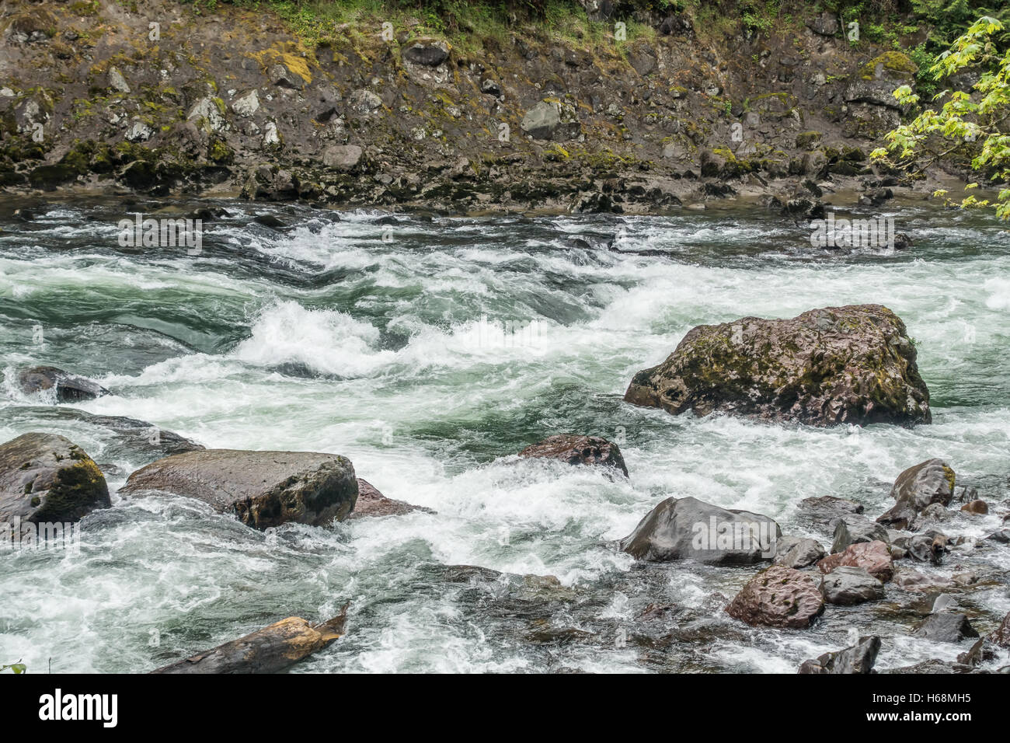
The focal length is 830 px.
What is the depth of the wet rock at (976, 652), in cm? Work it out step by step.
Endpoints: (960, 663), (989, 639)
True size ≈ 24.2 cm
Size in the image = √((989 − 960)² + (663 − 639)²) = 38 px
Depth = focal length × true size / size in the image = 830 × 24.2 / 38 = 528.6 cm
